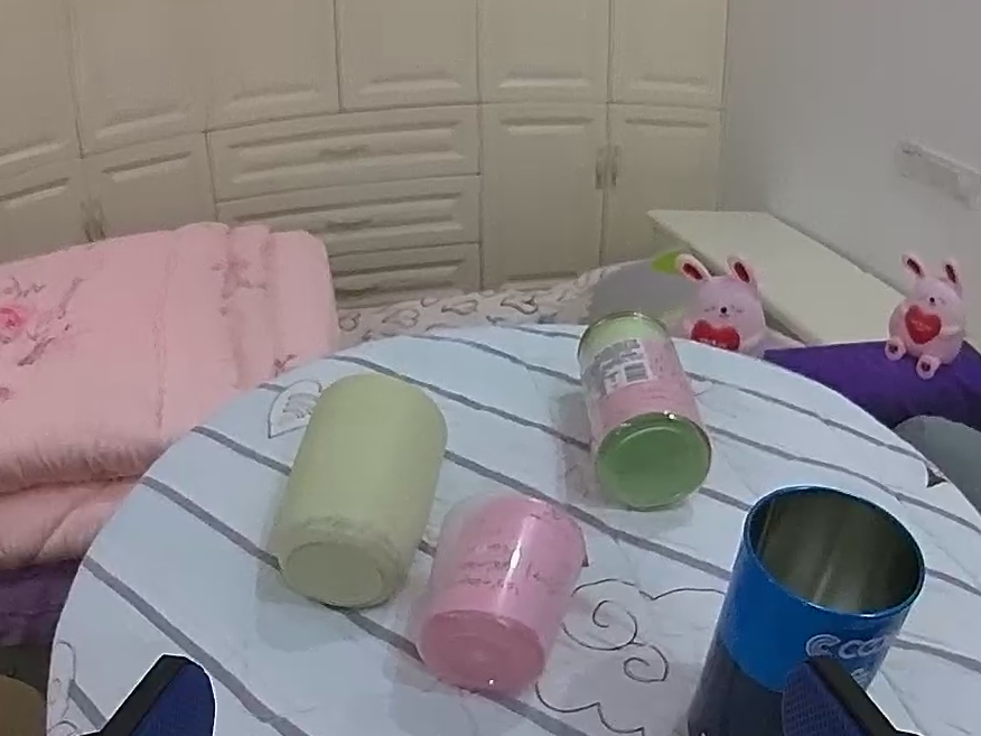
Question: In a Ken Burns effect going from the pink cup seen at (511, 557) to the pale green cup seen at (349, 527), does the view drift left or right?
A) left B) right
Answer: A)

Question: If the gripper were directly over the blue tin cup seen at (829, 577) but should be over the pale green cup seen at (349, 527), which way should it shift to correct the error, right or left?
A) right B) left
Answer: B)

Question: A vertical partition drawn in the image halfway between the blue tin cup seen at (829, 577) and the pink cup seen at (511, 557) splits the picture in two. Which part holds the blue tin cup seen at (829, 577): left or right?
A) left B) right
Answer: B)

